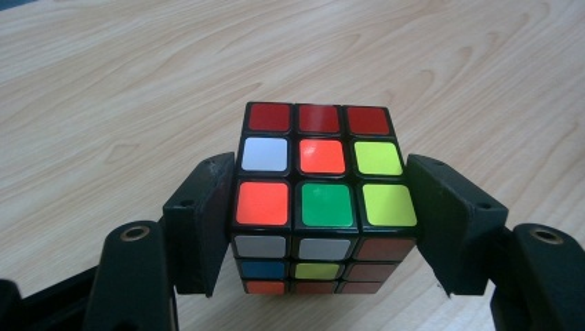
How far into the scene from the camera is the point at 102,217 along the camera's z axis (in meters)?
0.16

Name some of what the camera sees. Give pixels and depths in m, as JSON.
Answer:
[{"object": "puzzle cube", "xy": [320, 200], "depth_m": 0.090}]

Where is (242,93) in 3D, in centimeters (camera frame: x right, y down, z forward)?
(-3.6, -5.1, 21.1)

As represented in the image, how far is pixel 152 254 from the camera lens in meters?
0.06

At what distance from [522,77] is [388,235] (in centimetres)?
22.6

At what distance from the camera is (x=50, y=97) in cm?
20.4

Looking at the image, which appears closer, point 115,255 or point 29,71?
point 115,255

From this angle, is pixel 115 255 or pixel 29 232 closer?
pixel 115 255

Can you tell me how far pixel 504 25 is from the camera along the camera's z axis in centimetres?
26.3

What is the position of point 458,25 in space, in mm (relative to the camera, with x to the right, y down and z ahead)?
(146, -123, 260)

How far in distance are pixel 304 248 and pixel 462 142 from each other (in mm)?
158

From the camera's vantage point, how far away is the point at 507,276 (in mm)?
66

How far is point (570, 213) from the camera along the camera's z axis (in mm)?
174

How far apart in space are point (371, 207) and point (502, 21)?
0.28m

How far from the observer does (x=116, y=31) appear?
241mm

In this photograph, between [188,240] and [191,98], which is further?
[191,98]

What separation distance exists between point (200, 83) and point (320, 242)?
6.64 inches

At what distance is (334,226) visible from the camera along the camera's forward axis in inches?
3.37
